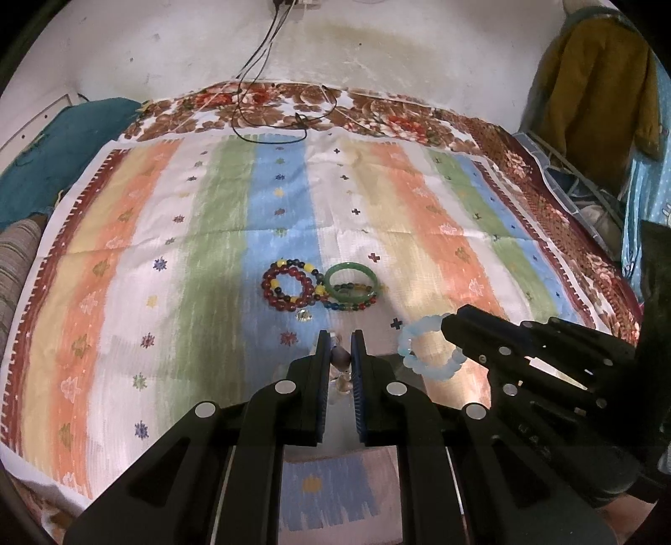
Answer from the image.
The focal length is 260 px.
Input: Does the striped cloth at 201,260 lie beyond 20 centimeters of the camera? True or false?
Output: True
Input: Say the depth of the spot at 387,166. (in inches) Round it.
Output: Approx. 23 inches
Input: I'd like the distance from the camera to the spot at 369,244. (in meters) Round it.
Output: Approx. 0.41 meters
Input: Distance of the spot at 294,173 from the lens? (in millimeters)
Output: Approx. 507 millimeters
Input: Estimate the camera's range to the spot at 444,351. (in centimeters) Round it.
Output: Approx. 32 centimeters
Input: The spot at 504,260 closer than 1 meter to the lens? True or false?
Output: True
